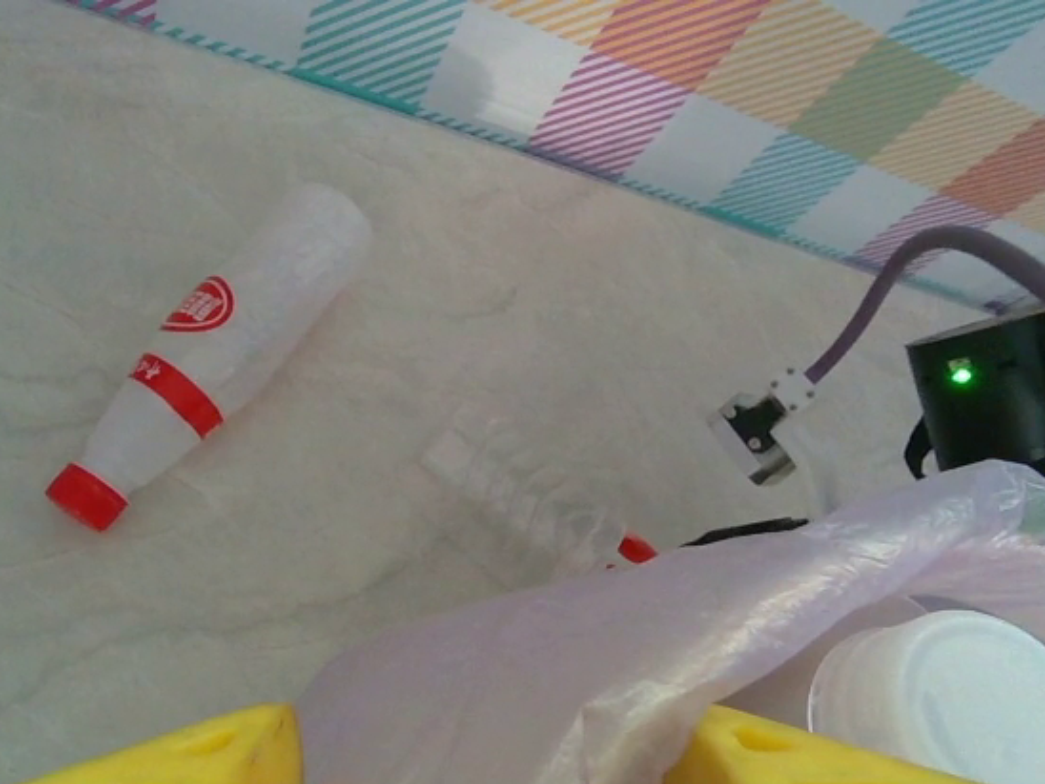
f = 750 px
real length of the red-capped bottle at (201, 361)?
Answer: Probably 20.4 centimetres.
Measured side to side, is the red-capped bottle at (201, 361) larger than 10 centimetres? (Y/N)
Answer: N.
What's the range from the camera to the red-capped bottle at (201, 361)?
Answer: I'd estimate 34.0 centimetres.
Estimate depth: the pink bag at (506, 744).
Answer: It's 7.7 centimetres away.
